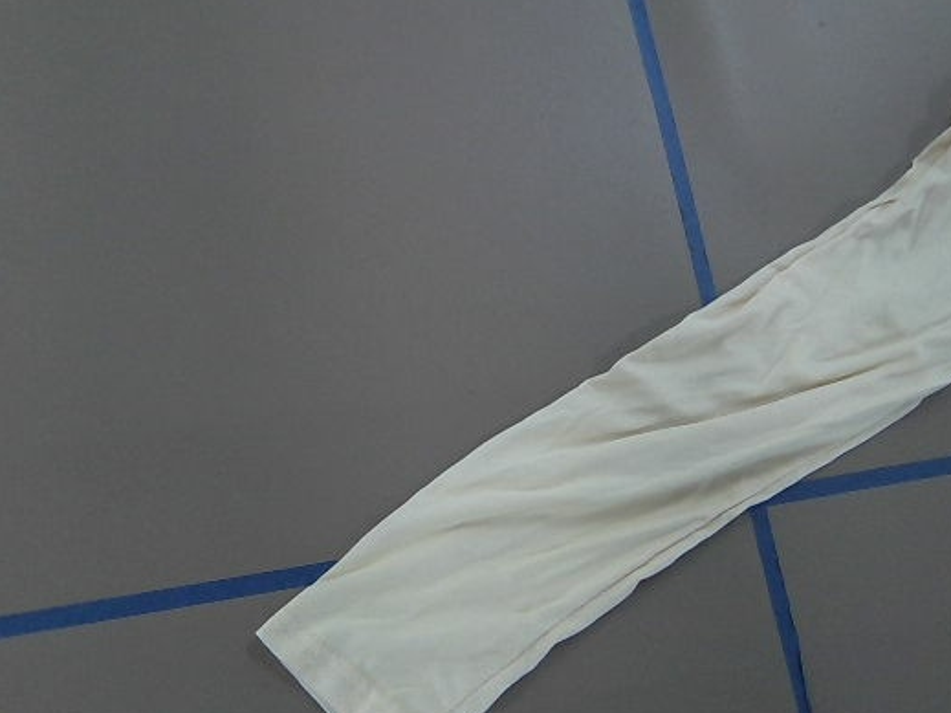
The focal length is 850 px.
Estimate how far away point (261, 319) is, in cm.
44.0
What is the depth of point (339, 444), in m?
0.43
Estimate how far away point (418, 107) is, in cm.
48.2
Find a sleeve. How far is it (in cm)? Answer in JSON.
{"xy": [539, 532], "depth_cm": 43.2}
